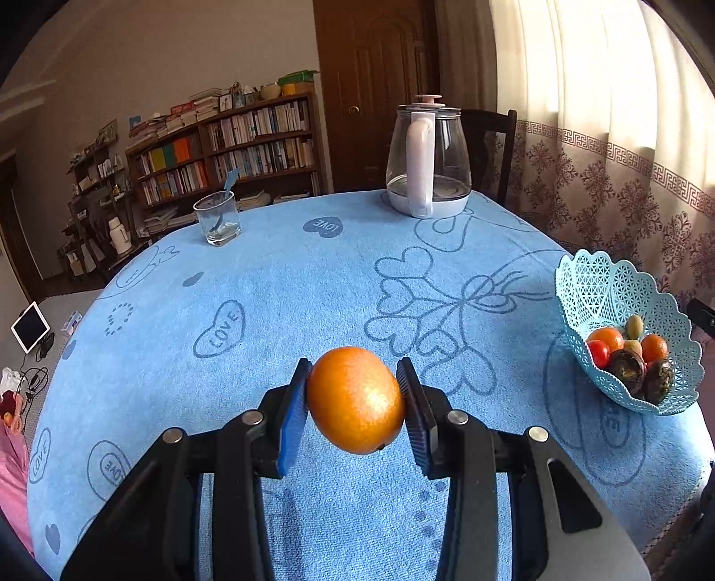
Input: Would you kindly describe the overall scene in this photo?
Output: A black gripper holds an orange, rounded fruit above a table covered with a blue cloth decorated with hearts and other outlines. A kettle, a drinking glass and a light blue openwork bowl of produce also sit on the table. Behind it are a full bookcase, a brown door, a dark chair and patterned curtains.
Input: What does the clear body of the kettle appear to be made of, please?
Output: Glass or clear plastic.
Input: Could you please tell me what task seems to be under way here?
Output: Picking up or moving a fruit.
Input: how far away is the spot located at [277, 286] from the camera in this shot
Measure in cm. Round it. Return JSON.
Output: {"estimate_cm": 30}
